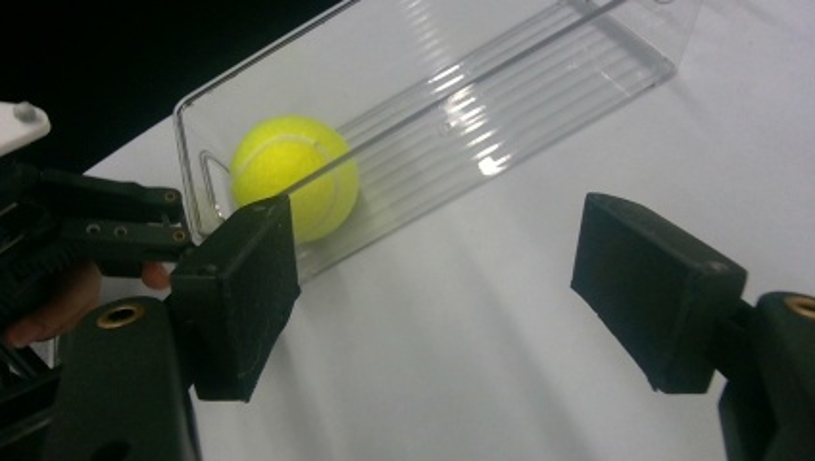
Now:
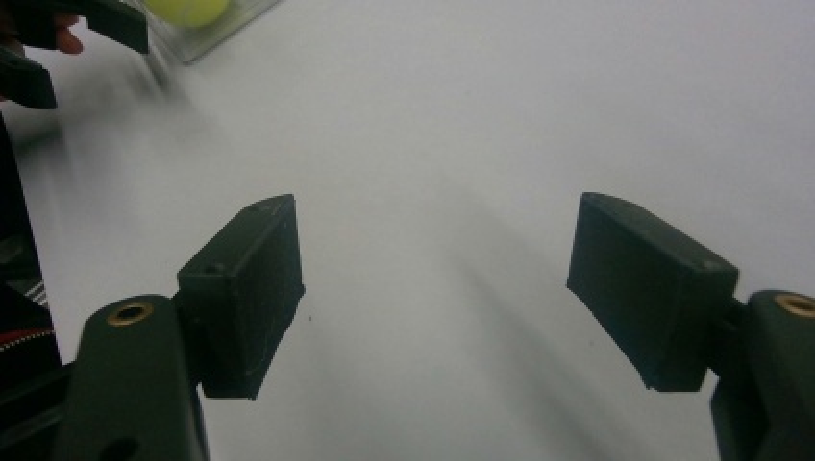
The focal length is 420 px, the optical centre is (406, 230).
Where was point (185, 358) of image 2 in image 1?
on the gripper
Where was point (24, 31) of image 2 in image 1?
[105, 269]
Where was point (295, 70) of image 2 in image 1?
[434, 371]
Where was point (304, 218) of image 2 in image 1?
out of view
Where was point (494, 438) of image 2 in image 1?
out of view
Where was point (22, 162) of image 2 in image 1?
hidden
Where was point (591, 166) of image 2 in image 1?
out of view
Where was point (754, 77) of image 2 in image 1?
out of view
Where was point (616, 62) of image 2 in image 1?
out of view
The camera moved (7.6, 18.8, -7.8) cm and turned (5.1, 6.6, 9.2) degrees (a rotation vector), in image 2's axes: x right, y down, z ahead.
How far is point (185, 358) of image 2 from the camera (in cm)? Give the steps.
Match in image 1: it moves with the camera, so can't triangulate
Estimated depth ≈ 6.0 cm
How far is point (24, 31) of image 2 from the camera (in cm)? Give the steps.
Match in image 1: (105, 269)
Lens distortion: small
Without the rotation = (105, 269) rotated by (-5.1, -6.6, -9.2) degrees = (33, 370)
Parallax in y = 370 − 31 = 339 px
Pixels from centre = 370 − 230 = 140 px
Depth = (focal length × move down − pixels from centre × move ahead) / parallax = (420 × 18.8 − 140 × (-7.8)) / 339 = (7896 − (-1092)) / 339 = 8988 / 339 = 26.5 cm
